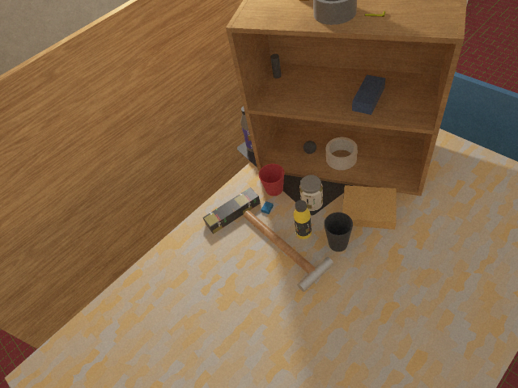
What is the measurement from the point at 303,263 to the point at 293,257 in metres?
0.035

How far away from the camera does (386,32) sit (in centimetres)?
84.8

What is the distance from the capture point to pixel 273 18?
943 mm

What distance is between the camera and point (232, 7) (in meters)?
1.410

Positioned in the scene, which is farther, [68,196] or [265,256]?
[68,196]

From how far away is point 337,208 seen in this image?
1.214m

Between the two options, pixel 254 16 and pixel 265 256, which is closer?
pixel 254 16

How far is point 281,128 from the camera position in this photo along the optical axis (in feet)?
4.698

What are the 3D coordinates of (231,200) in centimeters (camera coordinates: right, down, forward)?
(-8.4, 1.8, 124.1)

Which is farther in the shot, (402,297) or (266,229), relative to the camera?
(266,229)

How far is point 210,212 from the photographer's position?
127.3 cm

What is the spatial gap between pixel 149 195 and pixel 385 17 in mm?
1037

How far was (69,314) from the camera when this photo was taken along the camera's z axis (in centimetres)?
155.7

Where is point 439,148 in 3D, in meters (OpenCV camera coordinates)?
(0.568, -0.144, 1.295)

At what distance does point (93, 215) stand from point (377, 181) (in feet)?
3.096

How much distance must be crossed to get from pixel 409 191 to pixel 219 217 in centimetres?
55.6

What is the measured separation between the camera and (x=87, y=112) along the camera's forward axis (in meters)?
1.206

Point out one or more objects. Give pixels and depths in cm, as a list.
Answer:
- hammer (292, 254): 111.4 cm
- cylinder (276, 65): 117.3 cm
